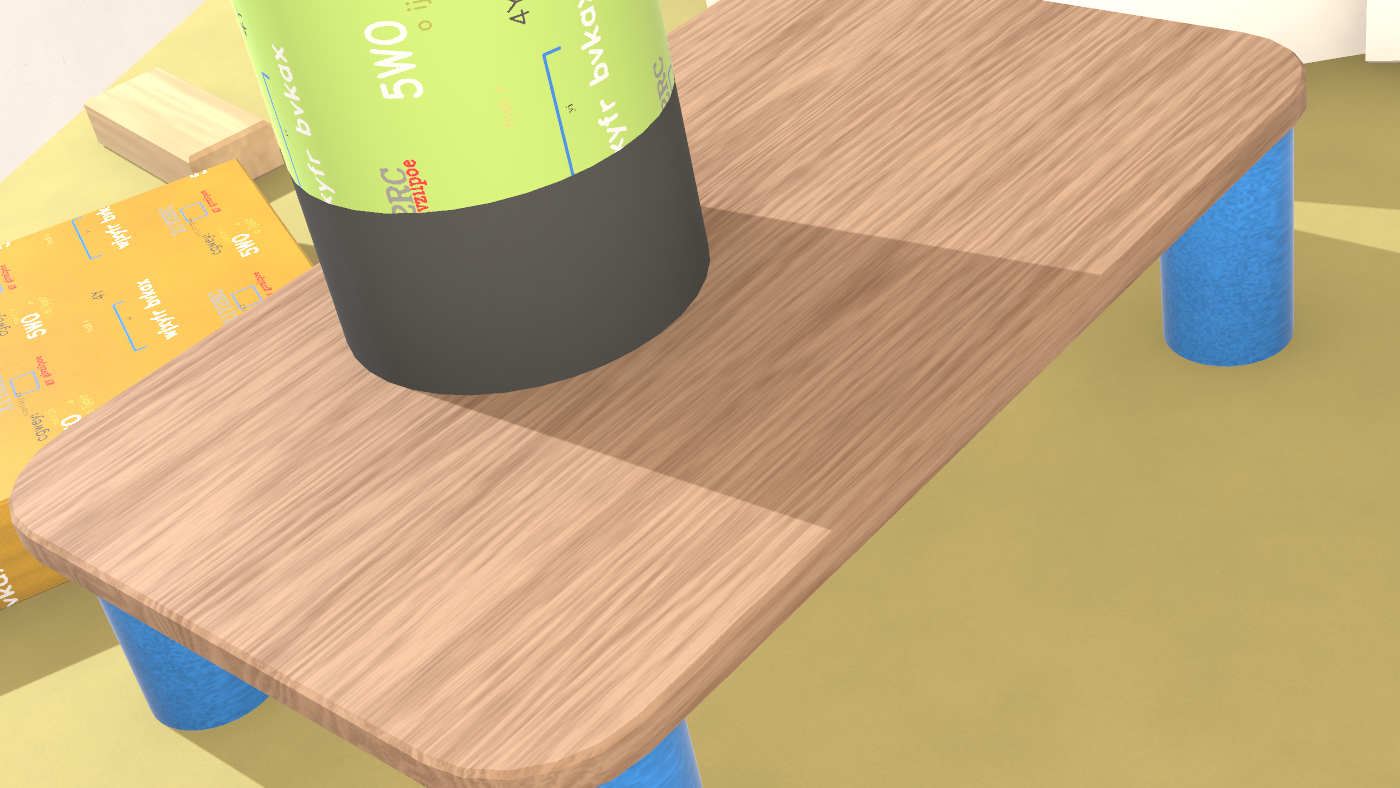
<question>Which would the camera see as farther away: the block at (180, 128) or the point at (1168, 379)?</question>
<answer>the block at (180, 128)</answer>
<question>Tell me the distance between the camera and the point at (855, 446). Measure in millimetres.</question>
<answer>328 mm</answer>
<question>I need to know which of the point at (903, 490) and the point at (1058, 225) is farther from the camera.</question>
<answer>the point at (1058, 225)</answer>
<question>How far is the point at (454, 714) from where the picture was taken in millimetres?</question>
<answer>291 mm</answer>
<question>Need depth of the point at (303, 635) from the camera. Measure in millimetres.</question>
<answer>312 mm</answer>
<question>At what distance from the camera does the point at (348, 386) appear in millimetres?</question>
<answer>372 mm</answer>
